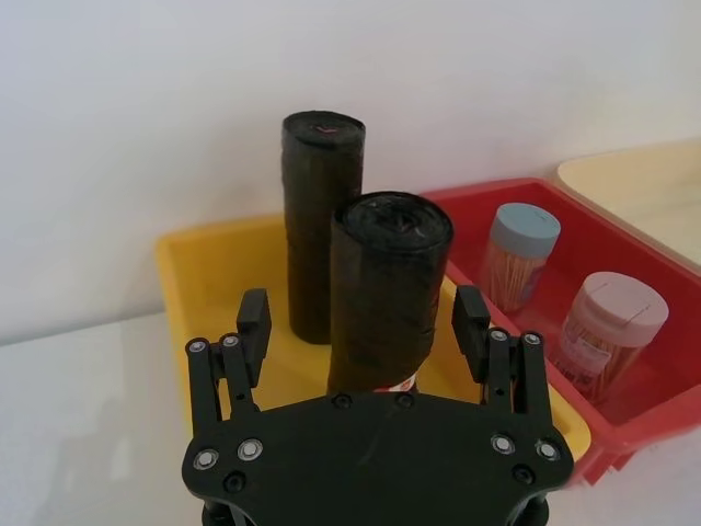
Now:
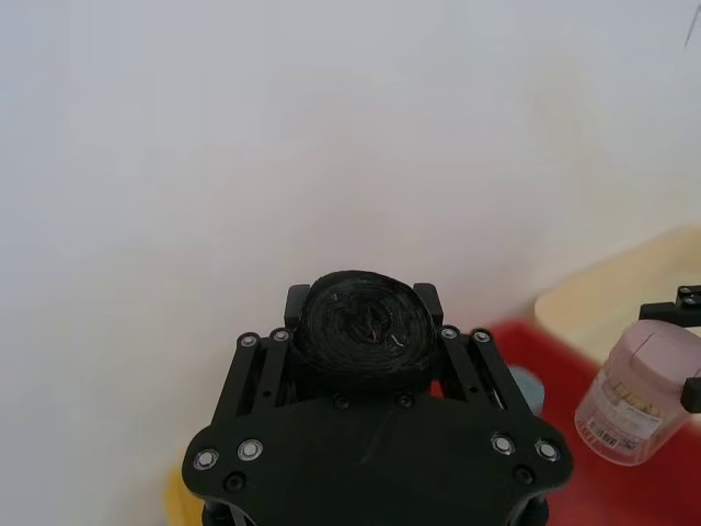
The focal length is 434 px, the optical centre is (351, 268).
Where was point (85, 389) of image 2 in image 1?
[74, 81]
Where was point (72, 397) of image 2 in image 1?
[58, 86]
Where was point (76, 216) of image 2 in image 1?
out of view
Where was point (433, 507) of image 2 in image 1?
on the gripper
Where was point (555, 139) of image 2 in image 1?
out of view
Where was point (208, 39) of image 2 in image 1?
out of view
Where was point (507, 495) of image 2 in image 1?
on the gripper
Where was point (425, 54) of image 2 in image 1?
out of view
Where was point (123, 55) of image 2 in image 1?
out of view
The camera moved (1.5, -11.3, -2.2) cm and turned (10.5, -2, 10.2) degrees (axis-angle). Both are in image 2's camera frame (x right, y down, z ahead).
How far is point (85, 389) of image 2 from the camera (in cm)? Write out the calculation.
Same point in image 1: (74, 81)
Lens distortion: small
With the camera's turn undone = (74, 81) rotated by (-10.5, 2, -10.2) degrees = (88, 218)
Disparity in y = 218 - 389 = -171 px
Pixels from centre = 218 - 268 = -50 px
Depth = (focal length * move down - pixels from centre * move ahead) / disparity = (434 * (-11.3) - (-50) * (-2.2)) / (-171) = (-4904.2 - 110) / (-171) = -5014.2 / (-171) = 29.3 cm
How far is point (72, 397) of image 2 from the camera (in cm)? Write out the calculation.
Same point in image 1: (58, 86)
Lens distortion: small
With the camera's turn undone = (58, 86) rotated by (-10.5, 2, -10.2) degrees = (73, 225)
Disparity in y = 225 - 397 = -172 px
Pixels from centre = 225 - 268 = -43 px
Depth = (focal length * move down - pixels from centre * move ahead) / disparity = (434 * (-11.3) - (-43) * (-2.2)) / (-172) = (-4904.2 - 94.6) / (-172) = -4998.8 / (-172) = 29.1 cm
